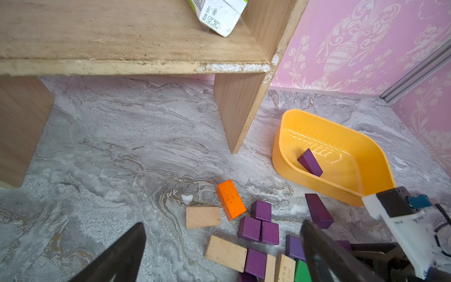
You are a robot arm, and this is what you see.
**Estimate how far the purple bar at (318, 211) lies from the orange brick at (230, 198) in the physical scene. (in centimeters)**
18.1cm

**The orange brick less wide than 2cm?**
no

